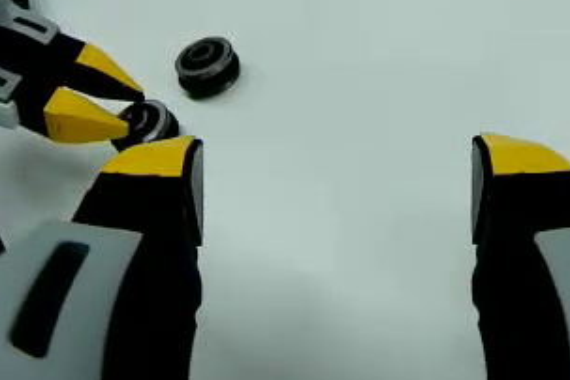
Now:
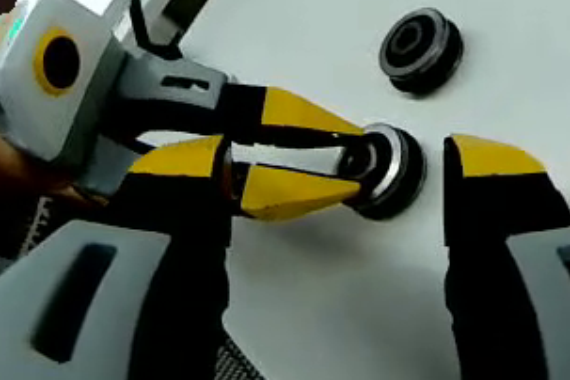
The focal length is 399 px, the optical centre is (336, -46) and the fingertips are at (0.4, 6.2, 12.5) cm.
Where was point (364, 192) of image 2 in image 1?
[129, 138]
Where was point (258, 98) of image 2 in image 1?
[78, 47]
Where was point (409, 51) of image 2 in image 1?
[198, 61]
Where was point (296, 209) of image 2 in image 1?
[79, 134]
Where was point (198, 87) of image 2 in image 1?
[38, 29]
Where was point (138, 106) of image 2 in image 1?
out of view
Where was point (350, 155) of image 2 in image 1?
[131, 111]
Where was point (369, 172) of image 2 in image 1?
[137, 128]
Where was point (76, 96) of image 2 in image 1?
out of view
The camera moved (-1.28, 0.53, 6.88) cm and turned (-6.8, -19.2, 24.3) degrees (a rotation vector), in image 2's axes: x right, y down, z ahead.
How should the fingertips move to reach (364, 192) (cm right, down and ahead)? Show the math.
Same point in image 1: (129, 138)
Lens distortion: too large to triangulate
Depth ≈ 14.4 cm
Right of the camera ≈ 1.1 cm
Down from the camera ≈ 9.9 cm
Offset = (right, down, depth) − fingertips = (1.1, 9.9, 14.4) − (0.4, 6.2, 12.5) = (0.7, 3.7, 1.9) cm
Would closing now pinch that exact spot? no
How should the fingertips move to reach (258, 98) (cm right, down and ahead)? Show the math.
Same point in image 1: (78, 47)
Lens distortion: too large to triangulate
Depth ≈ 17.2 cm
Right of the camera ≈ -3.6 cm
Down from the camera ≈ 6.6 cm
Offset = (right, down, depth) − fingertips = (-3.6, 6.6, 17.2) − (0.4, 6.2, 12.5) = (-4.0, 0.4, 4.7) cm
Would closing now pinch that exact spot? no
